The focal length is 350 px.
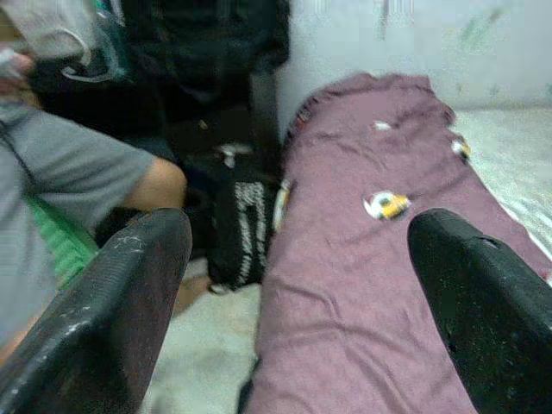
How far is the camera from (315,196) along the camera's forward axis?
800mm

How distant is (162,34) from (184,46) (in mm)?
63

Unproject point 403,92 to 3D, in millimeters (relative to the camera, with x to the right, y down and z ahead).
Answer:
(422, -379, 1166)

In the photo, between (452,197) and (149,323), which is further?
(452,197)

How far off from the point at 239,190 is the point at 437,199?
1.978 feet

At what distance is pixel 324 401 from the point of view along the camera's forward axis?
399 millimetres

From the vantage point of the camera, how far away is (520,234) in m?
0.612

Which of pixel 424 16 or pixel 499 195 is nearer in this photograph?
pixel 499 195

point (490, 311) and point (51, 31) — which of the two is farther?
point (51, 31)

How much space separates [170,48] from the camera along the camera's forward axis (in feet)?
2.989

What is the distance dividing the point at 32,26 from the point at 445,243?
55.01 inches

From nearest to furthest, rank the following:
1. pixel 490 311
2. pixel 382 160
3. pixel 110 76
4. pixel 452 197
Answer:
pixel 490 311 → pixel 452 197 → pixel 382 160 → pixel 110 76

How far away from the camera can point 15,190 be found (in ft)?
1.936

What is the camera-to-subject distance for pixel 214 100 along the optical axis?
100.5cm

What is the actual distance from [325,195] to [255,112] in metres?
0.387

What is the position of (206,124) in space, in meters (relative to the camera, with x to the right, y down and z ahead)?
(-0.214, -0.244, 1.050)

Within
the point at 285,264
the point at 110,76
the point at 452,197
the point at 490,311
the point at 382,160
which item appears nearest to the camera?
the point at 490,311

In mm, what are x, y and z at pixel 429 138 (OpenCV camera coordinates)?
(409, -181, 937)

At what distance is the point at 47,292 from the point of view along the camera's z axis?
49.3 cm

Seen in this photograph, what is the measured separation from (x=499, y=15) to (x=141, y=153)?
3.883ft

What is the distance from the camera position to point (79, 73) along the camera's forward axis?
40.20 inches

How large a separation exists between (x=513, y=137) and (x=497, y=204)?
445 mm

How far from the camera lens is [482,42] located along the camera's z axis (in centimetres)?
116.1
